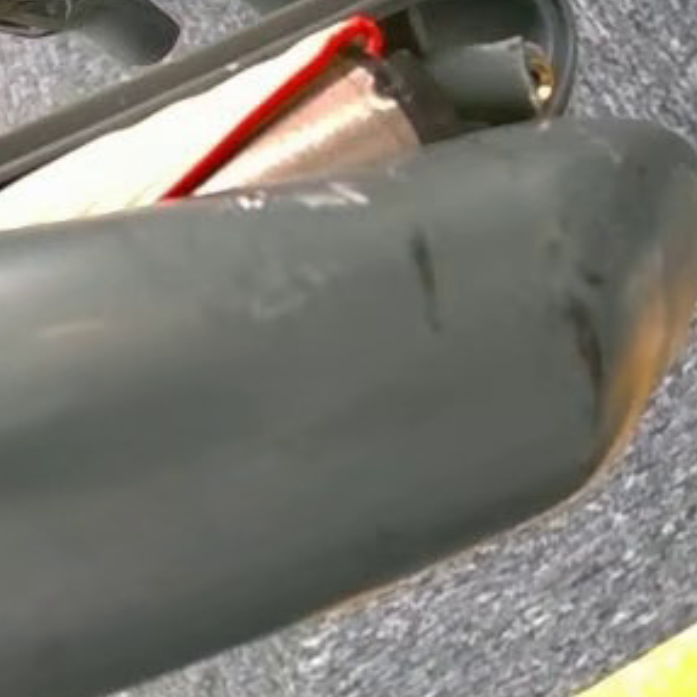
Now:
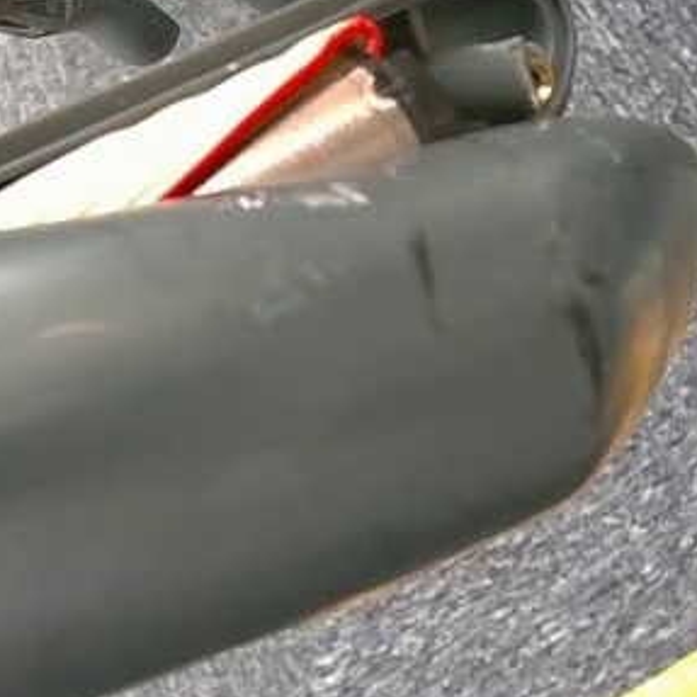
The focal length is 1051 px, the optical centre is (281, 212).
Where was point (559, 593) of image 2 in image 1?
[543, 578]
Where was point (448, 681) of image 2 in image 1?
[432, 663]
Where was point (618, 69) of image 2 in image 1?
[607, 59]
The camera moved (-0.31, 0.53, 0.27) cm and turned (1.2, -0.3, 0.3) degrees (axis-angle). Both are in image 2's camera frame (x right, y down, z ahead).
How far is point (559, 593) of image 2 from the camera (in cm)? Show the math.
Same point in image 1: (543, 578)
Lens distortion: small
Without the rotation = (543, 578) rotated by (-1.2, 0.3, -0.3) degrees = (553, 602)
Disparity in y = 602 - 593 = 9 px, too small to triangulate
Depth ~ 54.9 cm
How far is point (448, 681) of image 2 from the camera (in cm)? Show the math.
Same point in image 1: (432, 663)
Lens distortion: small
Without the rotation = (432, 663) rotated by (-1.2, 0.3, -0.3) degrees = (441, 689)
Disparity in y = 689 - 681 = 8 px, too small to triangulate
Depth ~ 57.0 cm
